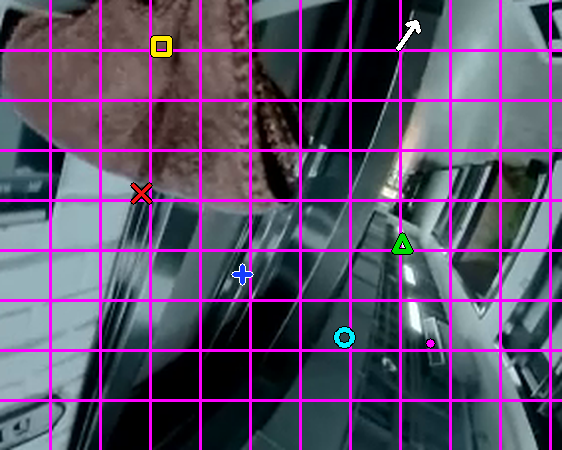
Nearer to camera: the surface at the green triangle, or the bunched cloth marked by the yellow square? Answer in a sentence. That would be the bunched cloth marked by the yellow square.
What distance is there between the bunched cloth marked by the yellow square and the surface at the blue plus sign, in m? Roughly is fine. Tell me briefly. Just about 1.3m.
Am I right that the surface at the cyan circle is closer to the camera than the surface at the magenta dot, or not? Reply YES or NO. YES.
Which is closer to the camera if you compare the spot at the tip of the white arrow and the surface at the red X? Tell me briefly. Looks like the surface at the red X.
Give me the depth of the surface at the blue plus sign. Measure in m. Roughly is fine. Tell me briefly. Roughly 1.3m from the viewpoint.
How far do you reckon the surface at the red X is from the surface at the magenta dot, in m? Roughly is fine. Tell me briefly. Best guess: 5.2m.
